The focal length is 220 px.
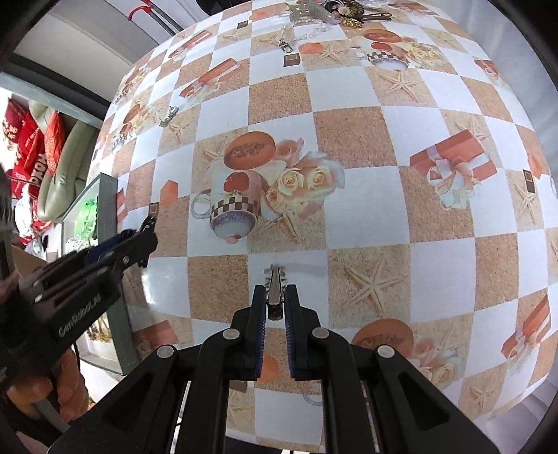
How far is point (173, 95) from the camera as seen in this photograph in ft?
0.814

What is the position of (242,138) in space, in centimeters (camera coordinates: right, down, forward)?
(-3.1, -9.9, 19.6)

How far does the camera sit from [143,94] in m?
0.283

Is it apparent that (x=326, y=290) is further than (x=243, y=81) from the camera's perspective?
No

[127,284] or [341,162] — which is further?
[127,284]

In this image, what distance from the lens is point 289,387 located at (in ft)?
0.512

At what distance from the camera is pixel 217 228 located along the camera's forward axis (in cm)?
19.3

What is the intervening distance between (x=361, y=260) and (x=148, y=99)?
0.409m

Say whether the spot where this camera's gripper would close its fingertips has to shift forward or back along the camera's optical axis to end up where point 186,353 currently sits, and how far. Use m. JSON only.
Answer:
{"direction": "back", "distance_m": 0.064}

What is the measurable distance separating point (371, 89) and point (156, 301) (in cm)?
32.3

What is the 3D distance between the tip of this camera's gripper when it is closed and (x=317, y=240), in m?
0.059

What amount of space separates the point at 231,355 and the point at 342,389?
0.039m

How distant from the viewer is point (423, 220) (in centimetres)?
13.8

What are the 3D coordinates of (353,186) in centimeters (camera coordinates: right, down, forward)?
(6.3, -4.1, 15.9)

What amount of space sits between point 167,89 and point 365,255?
14.56 inches

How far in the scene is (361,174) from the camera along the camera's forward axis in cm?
15.7

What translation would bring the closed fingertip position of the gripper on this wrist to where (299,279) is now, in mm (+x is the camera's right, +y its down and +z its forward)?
(19, -5, 36)

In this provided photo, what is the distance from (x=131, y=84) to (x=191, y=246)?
0.450 m

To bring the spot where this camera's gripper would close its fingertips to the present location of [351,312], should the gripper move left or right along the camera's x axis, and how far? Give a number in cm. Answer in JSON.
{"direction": "right", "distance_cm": 5.8}

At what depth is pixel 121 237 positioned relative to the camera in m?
0.154

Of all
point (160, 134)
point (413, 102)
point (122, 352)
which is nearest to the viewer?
point (413, 102)

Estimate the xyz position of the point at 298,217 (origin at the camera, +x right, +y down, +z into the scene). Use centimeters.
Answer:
(1.9, -1.7, 17.0)

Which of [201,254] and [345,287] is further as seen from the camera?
[201,254]

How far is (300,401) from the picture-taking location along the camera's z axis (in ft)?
0.492

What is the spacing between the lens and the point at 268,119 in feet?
0.620

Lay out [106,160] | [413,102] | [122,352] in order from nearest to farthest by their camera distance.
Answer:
1. [413,102]
2. [122,352]
3. [106,160]

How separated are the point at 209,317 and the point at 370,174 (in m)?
0.191
